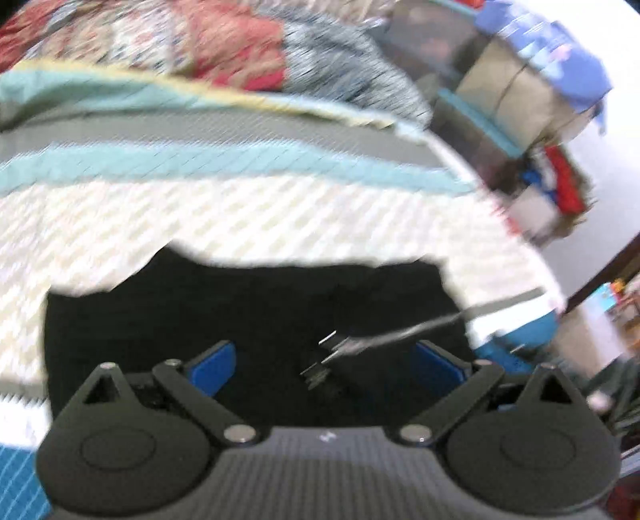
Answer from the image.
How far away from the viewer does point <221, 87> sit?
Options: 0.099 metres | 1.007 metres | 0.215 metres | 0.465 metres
0.465 metres

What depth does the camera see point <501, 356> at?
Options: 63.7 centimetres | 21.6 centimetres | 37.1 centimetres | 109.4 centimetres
37.1 centimetres

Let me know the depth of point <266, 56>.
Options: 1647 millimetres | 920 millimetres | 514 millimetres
514 millimetres

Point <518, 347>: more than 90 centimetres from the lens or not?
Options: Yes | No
No

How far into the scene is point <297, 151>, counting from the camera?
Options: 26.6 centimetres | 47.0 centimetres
47.0 centimetres

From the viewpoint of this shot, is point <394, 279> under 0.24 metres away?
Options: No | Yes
No

